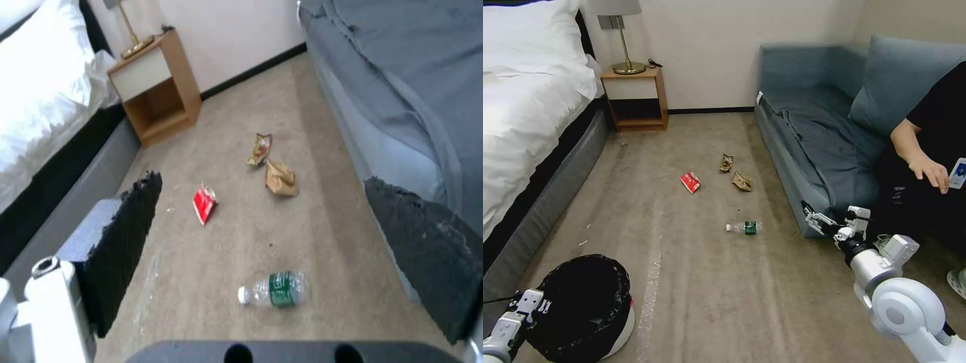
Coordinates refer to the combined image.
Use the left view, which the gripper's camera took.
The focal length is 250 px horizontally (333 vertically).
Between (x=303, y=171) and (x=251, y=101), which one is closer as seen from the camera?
(x=303, y=171)

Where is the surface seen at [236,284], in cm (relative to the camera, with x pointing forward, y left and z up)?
(72.6, 1.7, -22.8)

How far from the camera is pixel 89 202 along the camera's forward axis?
126.4 centimetres

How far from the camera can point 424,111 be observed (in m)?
0.36

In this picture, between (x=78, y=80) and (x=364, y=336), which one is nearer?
(x=364, y=336)

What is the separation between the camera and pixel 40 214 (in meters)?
1.05

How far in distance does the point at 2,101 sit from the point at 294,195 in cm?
126.5

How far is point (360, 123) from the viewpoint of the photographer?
1.628 feet

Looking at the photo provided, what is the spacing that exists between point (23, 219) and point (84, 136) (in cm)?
48.3

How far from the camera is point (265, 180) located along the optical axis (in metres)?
0.95

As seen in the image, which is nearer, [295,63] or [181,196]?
[181,196]

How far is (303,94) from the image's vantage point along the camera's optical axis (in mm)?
1324

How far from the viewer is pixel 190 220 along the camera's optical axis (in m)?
1.00

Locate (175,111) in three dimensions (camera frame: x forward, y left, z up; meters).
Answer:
(1.781, 0.484, 0.385)

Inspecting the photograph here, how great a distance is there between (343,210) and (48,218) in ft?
3.98

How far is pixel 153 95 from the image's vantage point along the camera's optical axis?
1.89m

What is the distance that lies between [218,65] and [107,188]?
38.70 inches

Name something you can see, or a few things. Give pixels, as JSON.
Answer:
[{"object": "clear green-labelled bottle", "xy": [274, 289]}]
